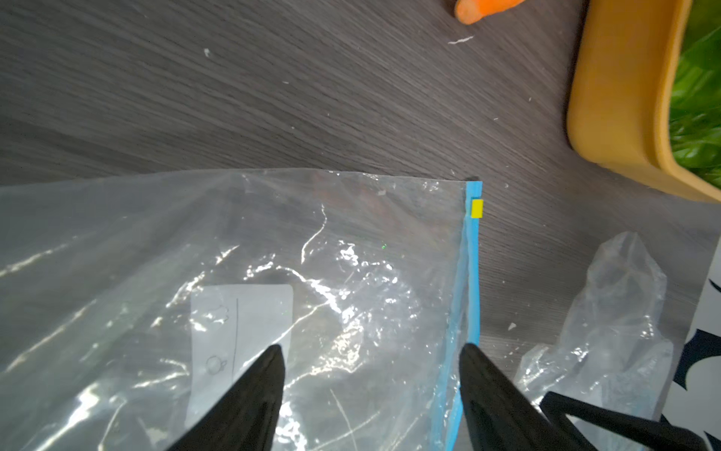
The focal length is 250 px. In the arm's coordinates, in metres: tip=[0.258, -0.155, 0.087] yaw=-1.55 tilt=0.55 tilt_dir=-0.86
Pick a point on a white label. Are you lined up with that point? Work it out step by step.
White label: pixel (241, 317)
Going straight down, the gripper lands at: (319, 289)
Gap right in the image ≈ -0.044 m
Gap up in the image ≈ -0.008 m
Image right, in the arm's axes = (cos(yaw), sin(yaw)) = (cos(-1.55), sin(-1.55)) = (0.021, -1.000)
Image up, in the arm's axes = (-sin(yaw), cos(yaw)) = (1.000, 0.021)
Move = gap right × image right + gap up × image up = -0.044 × (0.021, -1.000) + (-0.008) × (1.000, 0.021) = (-0.009, 0.044) m
New position = tip + move = (0.258, -0.155) + (-0.009, 0.044) = (0.249, -0.111) m
Distance to move = √((-0.009)² + 0.044²) = 0.045 m
Lined up (within 0.02 m)? 0.045 ≥ 0.02, so no
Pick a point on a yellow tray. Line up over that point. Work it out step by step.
Yellow tray: pixel (632, 40)
Going straight down, the gripper lands at: (319, 289)
Gap right in the image ≈ 0.218 m
Gap up in the image ≈ 0.156 m
Image right, in the arm's axes = (cos(yaw), sin(yaw)) = (cos(-1.55), sin(-1.55)) = (0.021, -1.000)
Image up, in the arm's axes = (-sin(yaw), cos(yaw)) = (1.000, 0.021)
Move = gap right × image right + gap up × image up = 0.218 × (0.021, -1.000) + 0.156 × (1.000, 0.021) = (0.161, -0.215) m
New position = tip + move = (0.258, -0.155) + (0.161, -0.215) = (0.419, -0.370) m
Distance to move = √(0.161² + (-0.215)²) = 0.269 m
Lined up before the move (within 0.02 m)? 0.269 ≥ 0.02, so no
